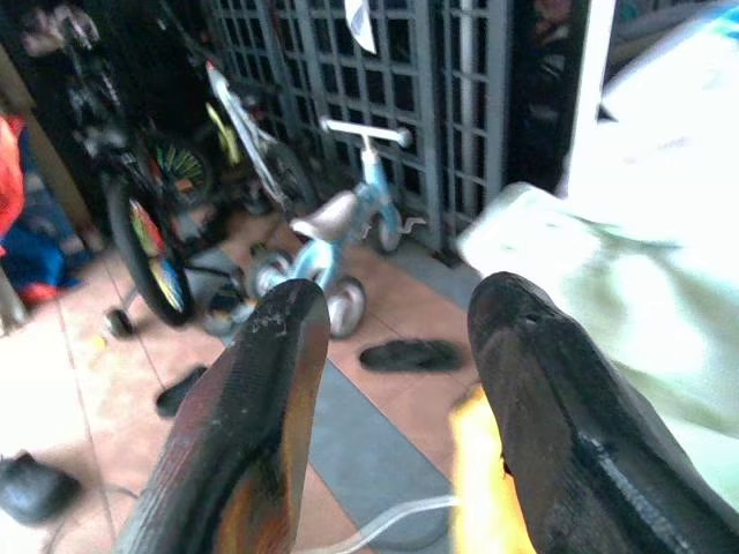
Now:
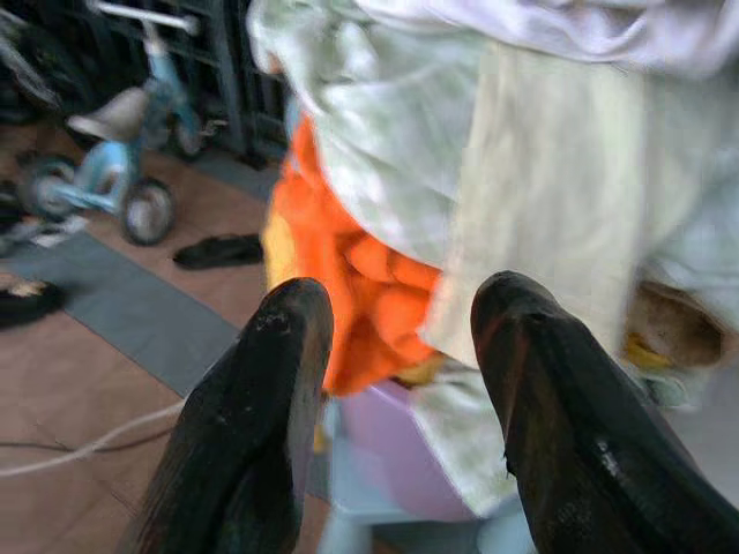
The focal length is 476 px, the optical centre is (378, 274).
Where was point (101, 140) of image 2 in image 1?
[312, 239]
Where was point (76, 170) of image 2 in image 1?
[290, 263]
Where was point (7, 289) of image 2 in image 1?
hidden
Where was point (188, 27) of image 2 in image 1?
[401, 139]
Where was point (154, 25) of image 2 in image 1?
[371, 138]
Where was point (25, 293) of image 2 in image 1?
hidden
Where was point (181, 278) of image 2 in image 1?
[365, 379]
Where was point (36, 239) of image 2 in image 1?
hidden
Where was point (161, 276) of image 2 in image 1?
[346, 373]
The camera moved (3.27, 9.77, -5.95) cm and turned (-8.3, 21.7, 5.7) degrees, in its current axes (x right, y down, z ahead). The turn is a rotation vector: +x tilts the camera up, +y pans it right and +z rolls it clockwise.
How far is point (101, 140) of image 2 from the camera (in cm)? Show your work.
In image 1: (312, 239)
Lens distortion: small
Without the rotation = (312, 239) rotated by (8.3, -21.7, -5.7) degrees = (96, 176)
Disparity in y = 176 - 140 = 36 px
Pixels from centre = 176 - 274 = -98 px
Depth = (focal length * move down - pixels from centre * move ahead) / disparity = (476 * 9.77 - (-98) * (-5.95)) / 36 = (4650.52 - 583.1) / 36 = 4067.42 / 36 = 113.0 cm
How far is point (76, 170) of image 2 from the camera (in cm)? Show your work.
In image 1: (290, 263)
Lens distortion: small
Without the rotation = (290, 263) rotated by (8.3, -21.7, -5.7) degrees = (71, 206)
Disparity in y = 206 - 170 = 36 px
Pixels from centre = 206 - 274 = -68 px
Depth = (focal length * move down - pixels from centre * move ahead) / disparity = (476 * 9.77 - (-68) * (-5.95)) / 36 = (4650.52 - 404.6) / 36 = 4245.92 / 36 = 117.9 cm
